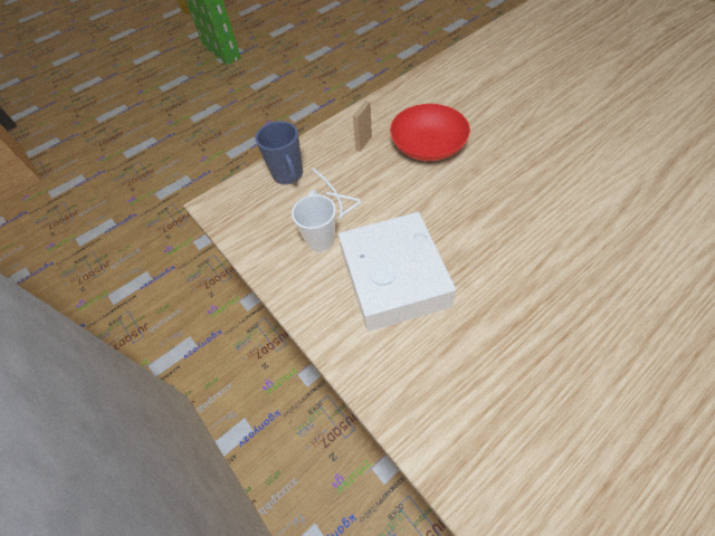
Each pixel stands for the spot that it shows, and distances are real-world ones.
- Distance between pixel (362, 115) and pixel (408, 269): 36.4 cm
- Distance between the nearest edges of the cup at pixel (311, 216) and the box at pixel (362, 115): 20.7 cm
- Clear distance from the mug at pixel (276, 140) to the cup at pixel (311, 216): 9.2 cm
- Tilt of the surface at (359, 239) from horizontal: 0 deg
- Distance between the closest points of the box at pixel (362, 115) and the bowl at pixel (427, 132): 4.4 cm
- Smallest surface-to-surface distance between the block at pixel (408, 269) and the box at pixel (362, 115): 24.2 cm
